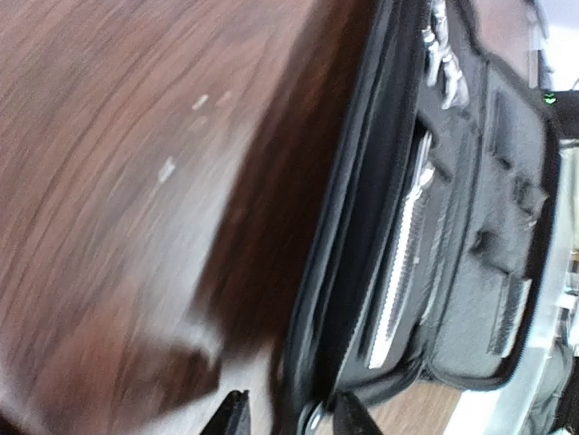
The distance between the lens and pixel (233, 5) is 0.092 m.
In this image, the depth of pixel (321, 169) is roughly 0.117 m.
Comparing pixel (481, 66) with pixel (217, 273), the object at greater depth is pixel (481, 66).
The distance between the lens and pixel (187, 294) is 0.091 m.
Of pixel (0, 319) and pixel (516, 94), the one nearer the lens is pixel (0, 319).
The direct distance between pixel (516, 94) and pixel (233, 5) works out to 0.216 m.
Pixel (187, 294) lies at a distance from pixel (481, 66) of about 0.212 m.
